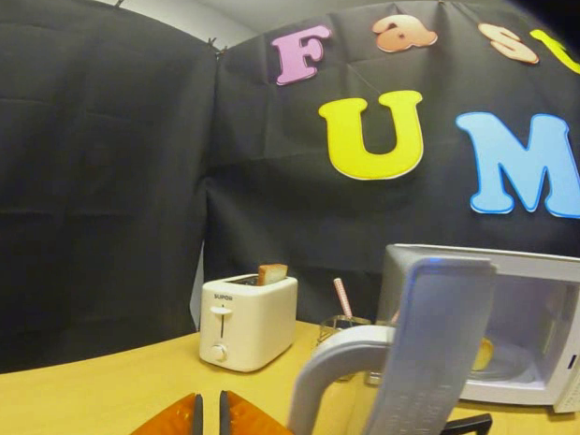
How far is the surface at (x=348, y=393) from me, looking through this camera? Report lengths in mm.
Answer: 382 mm
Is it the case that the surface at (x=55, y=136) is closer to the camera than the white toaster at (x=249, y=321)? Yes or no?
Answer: No
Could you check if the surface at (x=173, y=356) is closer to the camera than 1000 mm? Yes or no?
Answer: Yes
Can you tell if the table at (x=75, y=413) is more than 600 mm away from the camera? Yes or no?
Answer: No
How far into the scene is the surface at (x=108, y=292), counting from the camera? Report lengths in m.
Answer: 0.694 m
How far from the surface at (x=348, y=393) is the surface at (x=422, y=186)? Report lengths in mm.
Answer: 552 mm
